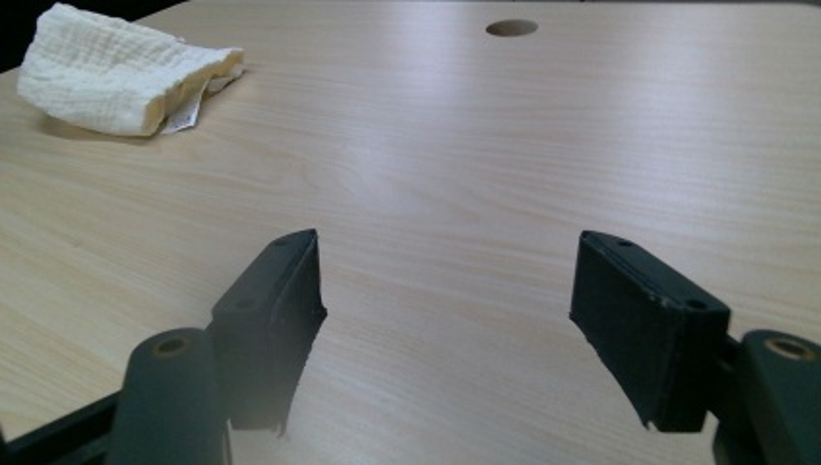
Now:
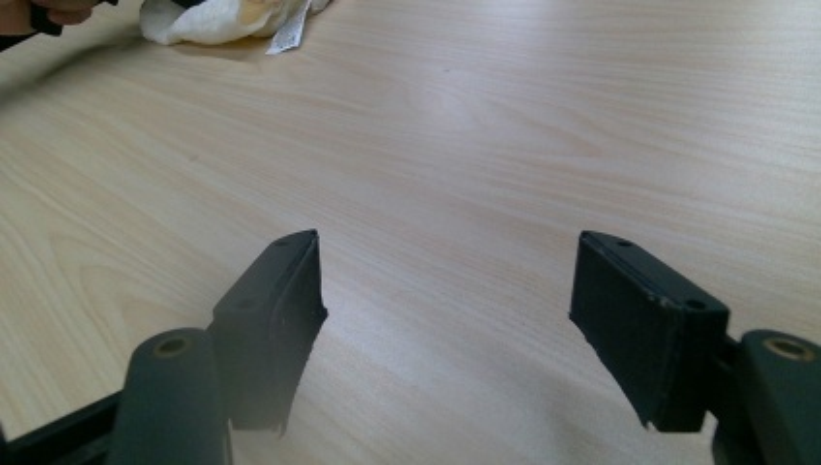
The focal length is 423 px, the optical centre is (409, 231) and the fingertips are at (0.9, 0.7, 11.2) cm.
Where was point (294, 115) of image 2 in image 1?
[190, 195]
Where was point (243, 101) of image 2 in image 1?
[137, 182]
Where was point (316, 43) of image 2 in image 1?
[217, 122]
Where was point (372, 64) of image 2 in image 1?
[273, 142]
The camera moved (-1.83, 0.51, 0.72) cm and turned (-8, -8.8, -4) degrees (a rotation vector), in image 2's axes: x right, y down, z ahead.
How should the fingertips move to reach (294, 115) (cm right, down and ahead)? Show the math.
Match in image 1: (190, 195)
Lens distortion: small
With the camera's turn undone = (190, 195) rotated by (8, 8.8, 4) degrees = (268, 126)
Shift in x = 268 - 294 = -26 px
Pixels from centre = 268 - 409 = -141 px
Depth = (focal length * move right - pixels from centre * move ahead) / shift = (423 * (-1.83) - (-141) * 0.72) / (-26) = (-774.09 - (-101.52)) / (-26) = -672.57 / (-26) = 25.9 cm
Right of the camera = (x - centre x) * depth / focal length = (294 - 409) * 25.9 / 423 = -7.0 cm
Down from the camera = (y - centre y) * depth / focal length = (115 - 231) * 25.9 / 423 = -7.1 cm
From the fingertips = (right, down, depth) - fingertips = (-7.0, -7.1, 25.9) - (0.9, 0.7, 11.2) = (-7.9, -7.8, 14.7) cm
Would closing now pinch that exact spot? no
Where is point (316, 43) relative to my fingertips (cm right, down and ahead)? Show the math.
Match in image 1: (217, 122)
Lens distortion: small
With the camera's turn undone = (217, 122) rotated by (8, 8.8, 4) degrees = (294, 53)
Shift in x = 294 - 316 = -22 px
Pixels from centre = 294 - 409 = -115 px
Depth = (focal length * move right - pixels from centre * move ahead) / shift = (423 * (-1.83) - (-115) * 0.72) / (-22) = (-774.09 - (-82.8)) / (-22) = -691.29 / (-22) = 31.4 cm
Right of the camera ~ -7.0 cm
Down from the camera ~ -14.1 cm
From the fingertips = (right, down, depth) - fingertips = (-7.0, -14.1, 31.4) - (0.9, 0.7, 11.2) = (-7.9, -14.8, 20.2) cm
Would closing now pinch that exact spot? no
